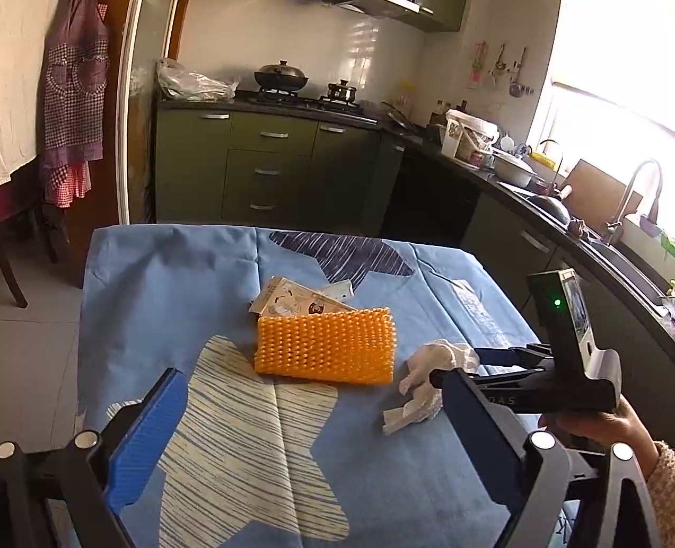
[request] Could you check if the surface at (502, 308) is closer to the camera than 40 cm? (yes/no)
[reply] no
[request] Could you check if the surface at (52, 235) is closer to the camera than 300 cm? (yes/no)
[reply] yes
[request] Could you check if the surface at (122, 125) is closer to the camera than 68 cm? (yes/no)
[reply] no
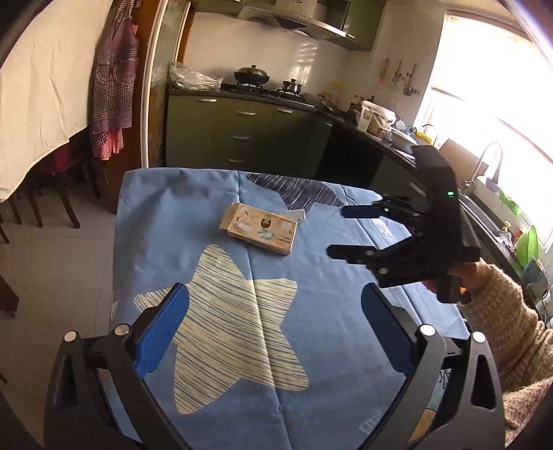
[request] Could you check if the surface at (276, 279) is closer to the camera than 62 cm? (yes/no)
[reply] yes
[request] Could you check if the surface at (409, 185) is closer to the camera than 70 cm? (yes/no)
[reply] no
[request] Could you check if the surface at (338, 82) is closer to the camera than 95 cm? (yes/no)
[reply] no
